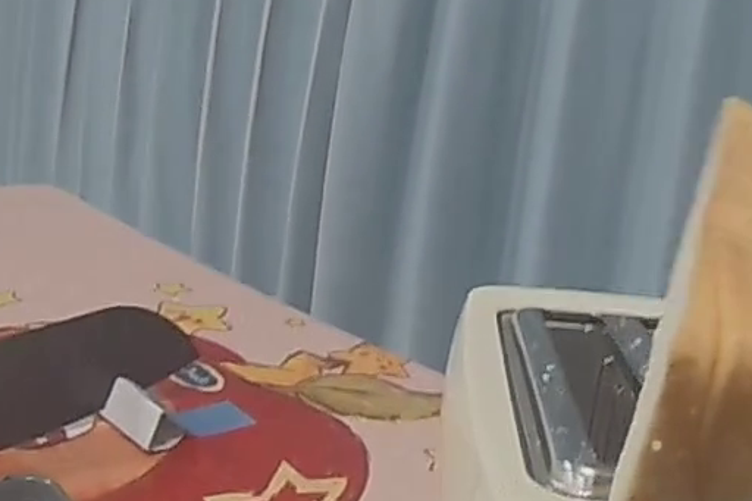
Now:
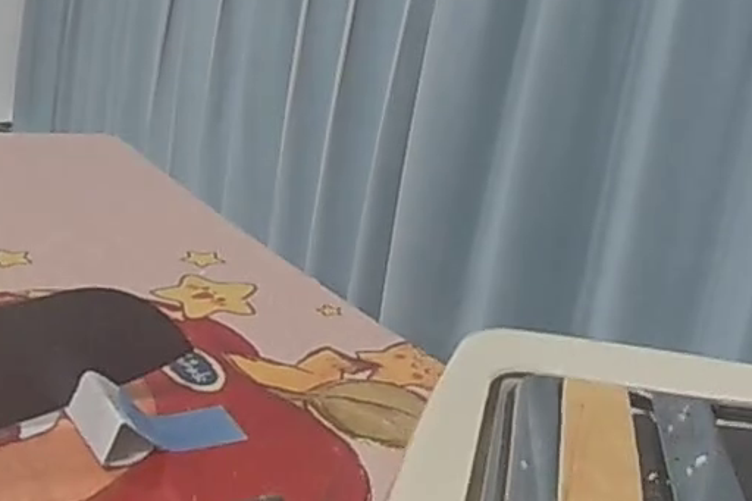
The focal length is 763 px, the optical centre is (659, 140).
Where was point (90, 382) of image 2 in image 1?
[123, 387]
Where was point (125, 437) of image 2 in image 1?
[164, 426]
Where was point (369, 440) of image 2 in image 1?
[356, 416]
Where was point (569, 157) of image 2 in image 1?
[479, 180]
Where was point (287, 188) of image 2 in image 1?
[204, 228]
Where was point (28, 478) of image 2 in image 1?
[86, 466]
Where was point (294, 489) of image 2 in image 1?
[306, 456]
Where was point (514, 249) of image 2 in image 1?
[432, 266]
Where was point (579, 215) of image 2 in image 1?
[492, 232]
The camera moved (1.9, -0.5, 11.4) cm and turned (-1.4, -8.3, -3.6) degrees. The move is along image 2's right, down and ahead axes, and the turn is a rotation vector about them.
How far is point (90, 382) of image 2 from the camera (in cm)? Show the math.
In image 1: (123, 387)
Lens distortion: too large to triangulate
Estimated depth ≈ 32.9 cm
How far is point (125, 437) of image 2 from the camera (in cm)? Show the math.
In image 1: (164, 426)
Lens distortion: too large to triangulate
Estimated depth ≈ 32.2 cm
